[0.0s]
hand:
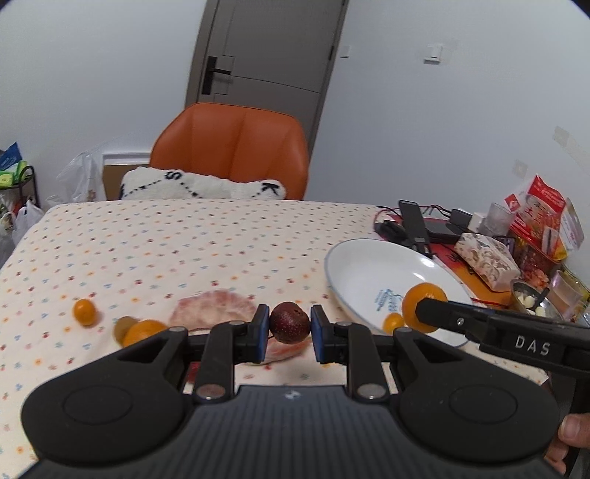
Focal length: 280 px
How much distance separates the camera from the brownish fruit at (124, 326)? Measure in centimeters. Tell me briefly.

Close to 19.5cm.

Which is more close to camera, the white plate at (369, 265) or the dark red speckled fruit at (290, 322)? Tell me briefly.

the dark red speckled fruit

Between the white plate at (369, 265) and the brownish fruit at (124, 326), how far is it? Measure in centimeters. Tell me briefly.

31.3cm

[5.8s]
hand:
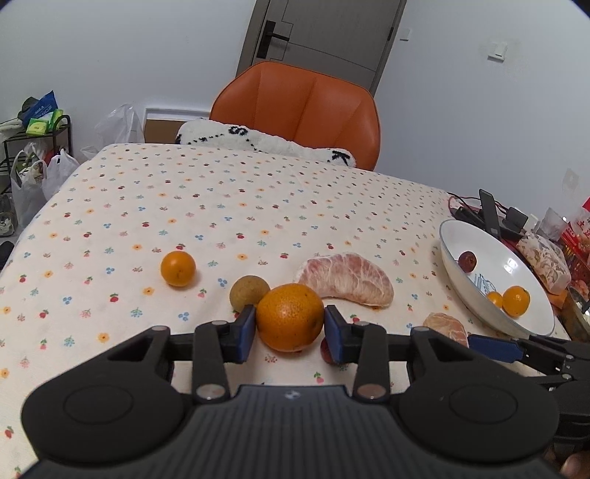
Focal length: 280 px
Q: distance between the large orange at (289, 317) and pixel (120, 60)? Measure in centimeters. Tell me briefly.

~170.4cm

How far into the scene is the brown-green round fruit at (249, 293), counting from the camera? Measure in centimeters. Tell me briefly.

17.3cm.

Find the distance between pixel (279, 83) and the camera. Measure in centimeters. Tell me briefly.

It's about 70.3cm away.

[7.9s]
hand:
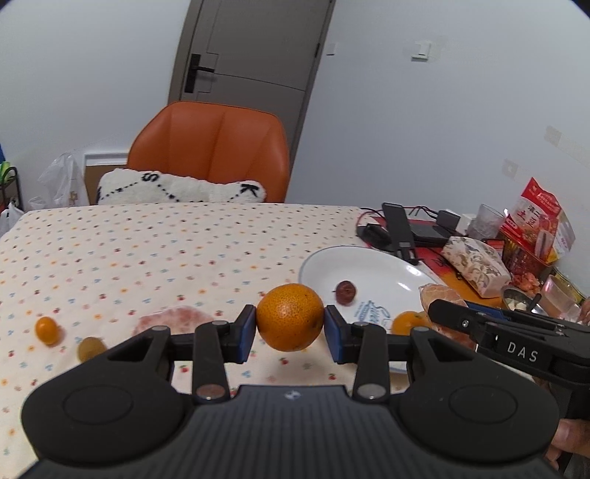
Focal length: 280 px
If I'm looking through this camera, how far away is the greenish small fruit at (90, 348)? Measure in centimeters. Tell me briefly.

16.3cm.

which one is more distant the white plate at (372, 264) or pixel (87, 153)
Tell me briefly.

Pixel (87, 153) is farther.

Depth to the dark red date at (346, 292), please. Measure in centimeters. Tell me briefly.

Somewhere near 30.8cm.

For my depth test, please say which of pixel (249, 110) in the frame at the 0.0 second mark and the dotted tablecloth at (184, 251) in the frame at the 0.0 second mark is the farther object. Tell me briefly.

Pixel (249, 110) in the frame at the 0.0 second mark, it's more distant.

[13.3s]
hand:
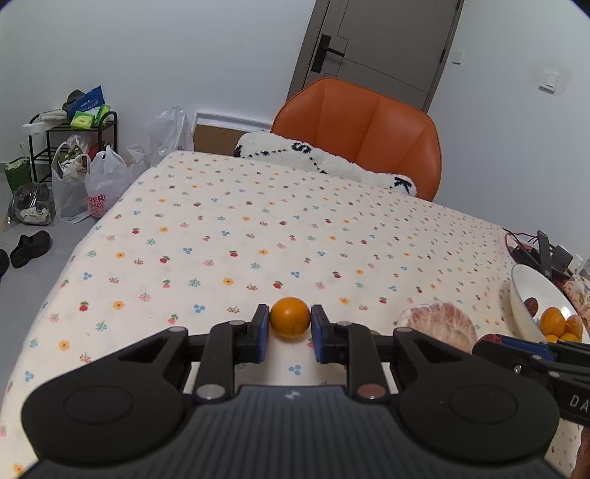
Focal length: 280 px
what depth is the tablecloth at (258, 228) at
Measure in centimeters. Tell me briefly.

About 26.2cm.

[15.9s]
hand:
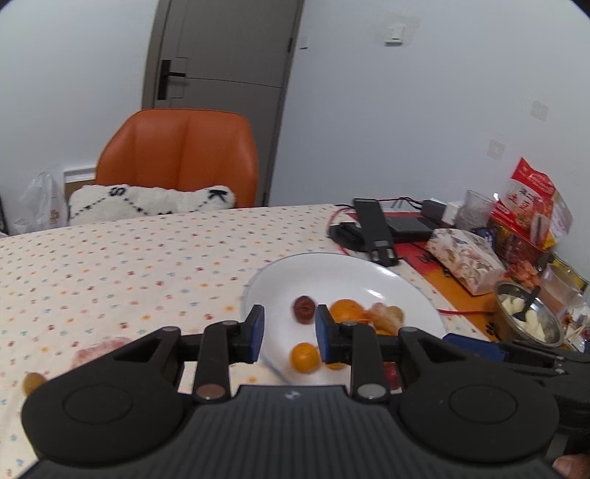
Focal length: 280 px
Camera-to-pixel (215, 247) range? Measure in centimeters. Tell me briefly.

The camera is 37.9cm from pixel (215, 247).

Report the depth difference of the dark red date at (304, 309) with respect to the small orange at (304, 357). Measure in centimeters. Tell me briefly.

5.0cm farther.

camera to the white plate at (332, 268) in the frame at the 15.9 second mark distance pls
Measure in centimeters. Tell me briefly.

Close to 32.9cm.

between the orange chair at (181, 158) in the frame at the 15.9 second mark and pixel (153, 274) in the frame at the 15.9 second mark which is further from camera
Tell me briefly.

My answer is the orange chair at (181, 158) in the frame at the 15.9 second mark.

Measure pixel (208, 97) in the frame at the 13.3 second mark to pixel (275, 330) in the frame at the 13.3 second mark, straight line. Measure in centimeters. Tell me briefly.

My estimate is 157.3cm.

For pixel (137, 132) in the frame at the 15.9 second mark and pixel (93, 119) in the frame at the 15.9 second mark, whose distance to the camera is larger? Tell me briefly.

My answer is pixel (93, 119) in the frame at the 15.9 second mark.

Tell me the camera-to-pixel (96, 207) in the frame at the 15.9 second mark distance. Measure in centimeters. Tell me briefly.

Estimated at 56.6cm.

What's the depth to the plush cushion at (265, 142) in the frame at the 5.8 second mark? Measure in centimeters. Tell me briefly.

67.5cm, roughly.

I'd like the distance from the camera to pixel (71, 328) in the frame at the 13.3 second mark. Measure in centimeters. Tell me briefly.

It's about 12.5cm away.

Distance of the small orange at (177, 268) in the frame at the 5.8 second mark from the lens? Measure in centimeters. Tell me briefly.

That's 17.5cm.

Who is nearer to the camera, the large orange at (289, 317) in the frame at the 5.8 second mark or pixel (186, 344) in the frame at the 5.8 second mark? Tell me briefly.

Pixel (186, 344) in the frame at the 5.8 second mark is closer to the camera.

